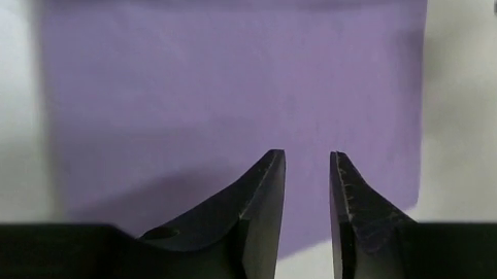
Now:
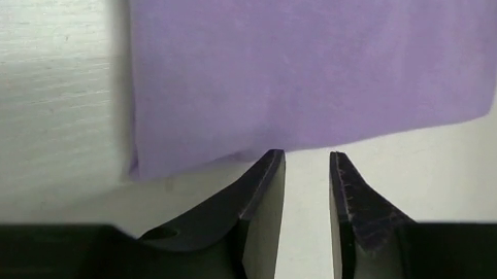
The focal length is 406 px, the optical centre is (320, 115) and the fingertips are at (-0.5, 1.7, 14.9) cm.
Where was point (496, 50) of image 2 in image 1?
[417, 154]
